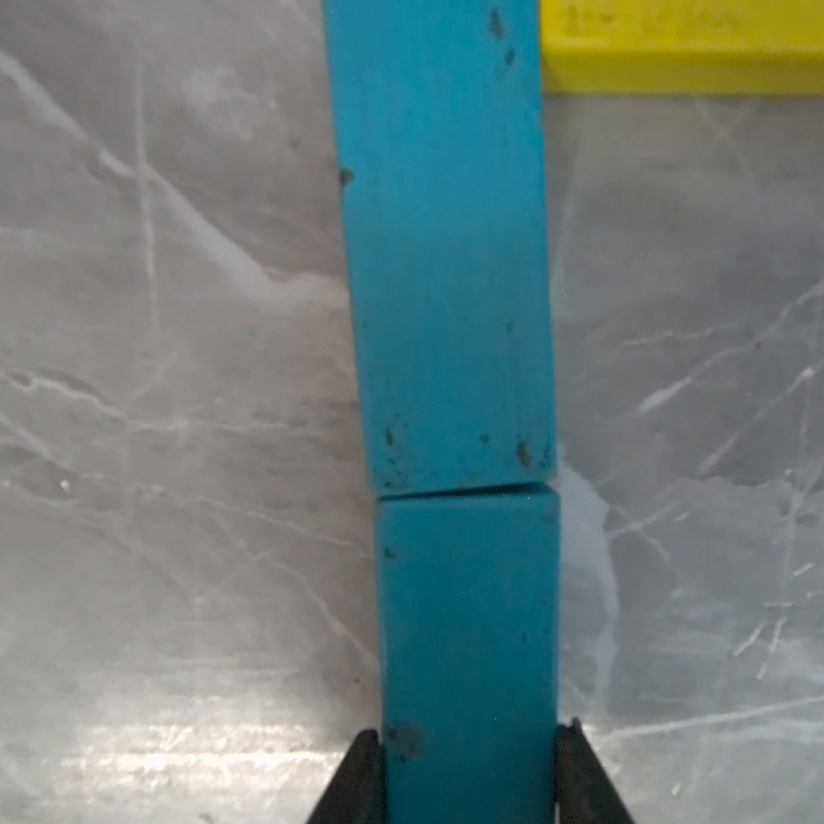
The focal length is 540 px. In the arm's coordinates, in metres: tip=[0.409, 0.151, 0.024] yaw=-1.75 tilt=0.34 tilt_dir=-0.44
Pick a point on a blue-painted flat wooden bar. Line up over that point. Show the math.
Blue-painted flat wooden bar: pixel (470, 648)
Going straight down, the gripper lands at: (476, 761)
Offset right in the image ≈ -0.002 m
Offset up in the image ≈ 0.023 m
Image right, in the arm's axes = (cos(yaw), sin(yaw)) = (cos(-1.75), sin(-1.75)) = (-0.178, -0.984)
Image up, in the arm's axes = (-sin(yaw), cos(yaw)) = (0.984, -0.178)
Move = offset right · image right + offset up · image up = -0.002 · (-0.178, -0.984) + 0.023 · (0.984, -0.178) = (0.023, -0.002) m
New position = tip + move = (0.409, 0.151) + (0.023, -0.002) = (0.432, 0.149) m
Length of the move = √(0.023² + (-0.002)²) = 0.023 m
Lined up already (within 0.02 m)? 0.023 ≥ 0.02, so no
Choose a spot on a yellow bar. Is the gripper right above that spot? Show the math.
Yellow bar: pixel (803, 39)
Going straight down, the gripper lands at: (476, 761)
Offset right in the image ≈ 0.046 m
Offset up in the image ≈ 0.108 m
Image right, in the arm's axes = (cos(yaw), sin(yaw)) = (cos(-1.75), sin(-1.75)) = (-0.178, -0.984)
Image up, in the arm's axes = (-sin(yaw), cos(yaw)) = (0.984, -0.178)
Move = offset right · image right + offset up · image up = 0.046 · (-0.178, -0.984) + 0.108 · (0.984, -0.178) = (0.098, -0.064) m
New position = tip + move = (0.409, 0.151) + (0.098, -0.064) = (0.507, 0.087) m
Length of the move = √(0.098² + (-0.064)²) = 0.117 m
Lined up (within 0.02 m)? 0.117 ≥ 0.02, so no
